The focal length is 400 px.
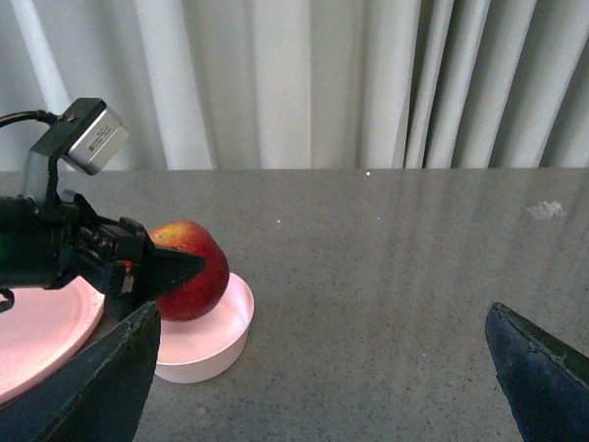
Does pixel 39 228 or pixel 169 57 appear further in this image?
pixel 169 57

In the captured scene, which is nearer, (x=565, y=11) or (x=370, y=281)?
(x=370, y=281)

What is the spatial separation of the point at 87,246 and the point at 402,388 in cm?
27.8

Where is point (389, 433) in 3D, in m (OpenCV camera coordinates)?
(0.075, 0.168, 0.308)

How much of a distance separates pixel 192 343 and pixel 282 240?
0.194 meters

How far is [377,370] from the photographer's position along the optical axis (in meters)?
0.358

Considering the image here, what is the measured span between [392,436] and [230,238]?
316 mm

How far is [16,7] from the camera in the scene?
1.863 ft

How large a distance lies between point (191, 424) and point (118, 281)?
0.466 feet

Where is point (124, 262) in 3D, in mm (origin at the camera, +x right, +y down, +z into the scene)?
(-113, 27, 258)

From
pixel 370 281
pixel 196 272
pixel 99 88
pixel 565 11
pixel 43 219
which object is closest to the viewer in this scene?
pixel 43 219

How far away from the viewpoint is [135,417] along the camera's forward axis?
8.7cm

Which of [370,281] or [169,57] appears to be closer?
[370,281]

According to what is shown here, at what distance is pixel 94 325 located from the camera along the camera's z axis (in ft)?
1.272

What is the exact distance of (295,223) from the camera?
0.565 metres

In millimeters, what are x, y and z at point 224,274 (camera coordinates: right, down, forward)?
(-64, 49, 359)

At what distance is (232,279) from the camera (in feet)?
1.310

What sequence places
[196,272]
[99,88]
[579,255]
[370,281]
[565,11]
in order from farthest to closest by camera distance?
[99,88]
[565,11]
[579,255]
[370,281]
[196,272]

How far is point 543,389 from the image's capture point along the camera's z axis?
0.080 metres

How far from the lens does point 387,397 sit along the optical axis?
335mm

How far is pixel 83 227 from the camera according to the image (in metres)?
0.258

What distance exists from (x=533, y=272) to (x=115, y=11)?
2.277ft

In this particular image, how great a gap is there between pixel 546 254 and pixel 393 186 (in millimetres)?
250
